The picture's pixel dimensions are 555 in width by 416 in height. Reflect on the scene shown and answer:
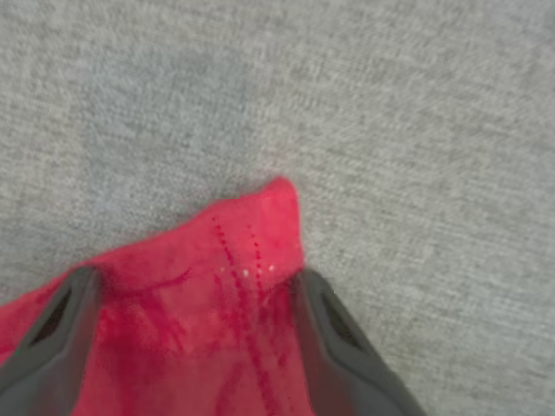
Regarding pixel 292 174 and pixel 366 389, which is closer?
pixel 366 389

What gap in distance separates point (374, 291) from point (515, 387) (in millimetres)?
38

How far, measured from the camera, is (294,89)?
3.76 inches

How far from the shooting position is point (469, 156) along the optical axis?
0.104 meters

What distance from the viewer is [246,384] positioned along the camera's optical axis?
0.098 metres

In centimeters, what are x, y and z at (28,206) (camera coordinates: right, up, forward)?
(-4.9, 0.1, 8.8)

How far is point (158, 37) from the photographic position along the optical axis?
3.53 inches

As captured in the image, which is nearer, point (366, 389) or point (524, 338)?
point (366, 389)

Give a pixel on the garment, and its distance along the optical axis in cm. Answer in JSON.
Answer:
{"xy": [177, 395], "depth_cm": 9.6}

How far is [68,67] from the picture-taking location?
8.7 cm

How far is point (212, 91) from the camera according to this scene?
0.093 m

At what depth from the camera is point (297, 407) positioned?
0.101m

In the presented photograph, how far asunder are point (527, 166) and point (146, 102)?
7.6 cm

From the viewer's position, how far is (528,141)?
106 millimetres

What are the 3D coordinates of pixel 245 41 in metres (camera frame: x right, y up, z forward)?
(-0.006, 0.031, 0.093)

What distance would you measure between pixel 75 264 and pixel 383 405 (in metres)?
0.061

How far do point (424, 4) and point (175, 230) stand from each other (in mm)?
63
